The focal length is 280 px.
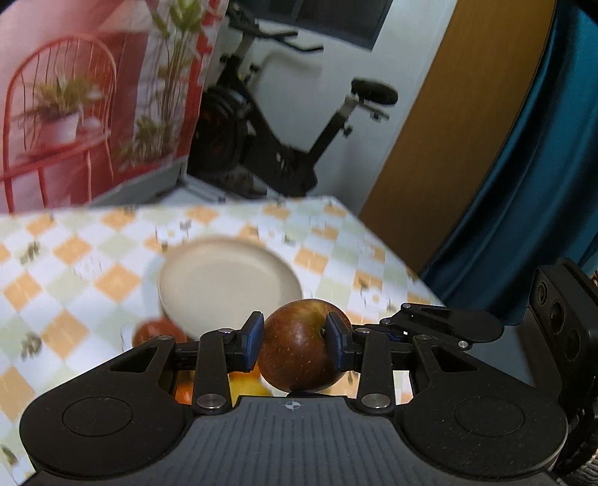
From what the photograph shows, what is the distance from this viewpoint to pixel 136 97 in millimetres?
771

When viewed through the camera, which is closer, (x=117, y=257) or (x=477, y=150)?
(x=117, y=257)

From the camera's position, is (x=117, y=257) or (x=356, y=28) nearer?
(x=117, y=257)

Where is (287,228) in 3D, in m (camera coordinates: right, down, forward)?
(-0.011, -0.048, 0.536)

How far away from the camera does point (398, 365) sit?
0.316 feet

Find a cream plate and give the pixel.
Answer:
[228, 277]

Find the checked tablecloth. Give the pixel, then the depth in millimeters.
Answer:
[75,277], 298 millimeters

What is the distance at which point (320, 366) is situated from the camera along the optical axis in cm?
14.2

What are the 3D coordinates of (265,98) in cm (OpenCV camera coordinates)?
(-15.1, -86.0, 137.9)

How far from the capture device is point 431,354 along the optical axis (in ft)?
0.265

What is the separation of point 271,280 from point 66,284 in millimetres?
303

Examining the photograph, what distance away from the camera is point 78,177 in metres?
0.703

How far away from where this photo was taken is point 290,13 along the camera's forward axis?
116.3cm

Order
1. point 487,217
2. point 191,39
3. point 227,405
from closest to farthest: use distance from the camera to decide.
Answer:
point 227,405, point 487,217, point 191,39

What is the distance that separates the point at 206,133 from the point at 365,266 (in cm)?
115.1

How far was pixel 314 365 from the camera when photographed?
0.141 m

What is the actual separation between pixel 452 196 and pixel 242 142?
0.966 m

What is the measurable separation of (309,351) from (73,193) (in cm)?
97.3

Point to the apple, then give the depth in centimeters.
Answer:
(301, 346), 14.3 centimeters

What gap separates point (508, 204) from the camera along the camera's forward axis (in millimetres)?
579
